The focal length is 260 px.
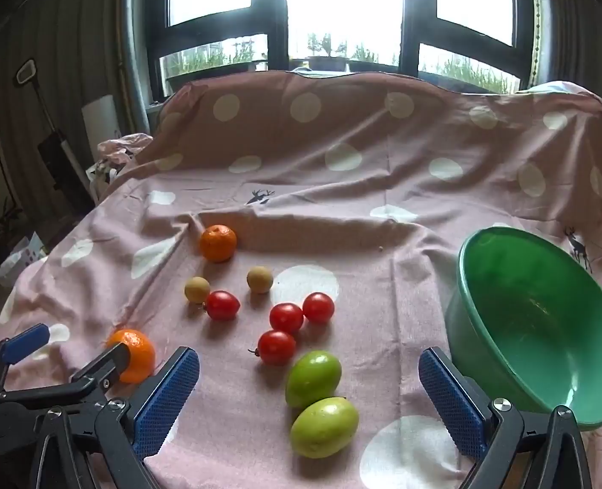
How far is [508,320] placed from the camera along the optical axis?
0.656ft

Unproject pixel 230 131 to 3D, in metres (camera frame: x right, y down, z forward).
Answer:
(-0.162, -0.261, 0.551)

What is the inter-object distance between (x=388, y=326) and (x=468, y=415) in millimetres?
147

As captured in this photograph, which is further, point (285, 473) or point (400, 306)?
point (400, 306)

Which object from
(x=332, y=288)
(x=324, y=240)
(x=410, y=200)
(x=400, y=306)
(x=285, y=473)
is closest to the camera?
(x=285, y=473)

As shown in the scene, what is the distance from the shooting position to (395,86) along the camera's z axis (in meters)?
0.485

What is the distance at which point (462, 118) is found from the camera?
45.3 centimetres

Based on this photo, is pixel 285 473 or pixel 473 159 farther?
pixel 473 159

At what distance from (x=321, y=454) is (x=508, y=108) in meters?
0.714

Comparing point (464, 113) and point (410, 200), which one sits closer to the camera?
point (410, 200)

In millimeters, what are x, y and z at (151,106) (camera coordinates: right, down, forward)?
(-743, -708, 1024)

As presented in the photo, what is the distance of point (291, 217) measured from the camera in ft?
1.010

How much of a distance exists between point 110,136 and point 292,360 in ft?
3.944

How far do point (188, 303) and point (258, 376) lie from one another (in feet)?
0.365

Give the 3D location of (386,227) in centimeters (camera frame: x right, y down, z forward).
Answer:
(9.7, -2.0, 28.9)

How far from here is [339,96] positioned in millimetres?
504

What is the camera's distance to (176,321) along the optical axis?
0.230m

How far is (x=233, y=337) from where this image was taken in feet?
0.712

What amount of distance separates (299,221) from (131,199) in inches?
14.38

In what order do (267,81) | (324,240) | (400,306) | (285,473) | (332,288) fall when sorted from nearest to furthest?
(285,473), (400,306), (332,288), (324,240), (267,81)

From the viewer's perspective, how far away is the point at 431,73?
0.955 m

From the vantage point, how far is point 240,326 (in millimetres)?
227

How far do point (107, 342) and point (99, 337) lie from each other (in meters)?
0.017
